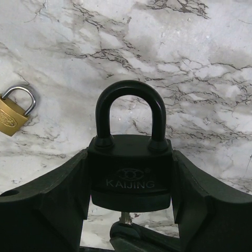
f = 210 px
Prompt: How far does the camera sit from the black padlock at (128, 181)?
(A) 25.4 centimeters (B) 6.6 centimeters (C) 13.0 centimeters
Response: (C) 13.0 centimeters

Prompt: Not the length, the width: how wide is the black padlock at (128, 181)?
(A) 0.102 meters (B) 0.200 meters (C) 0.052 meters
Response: (C) 0.052 meters

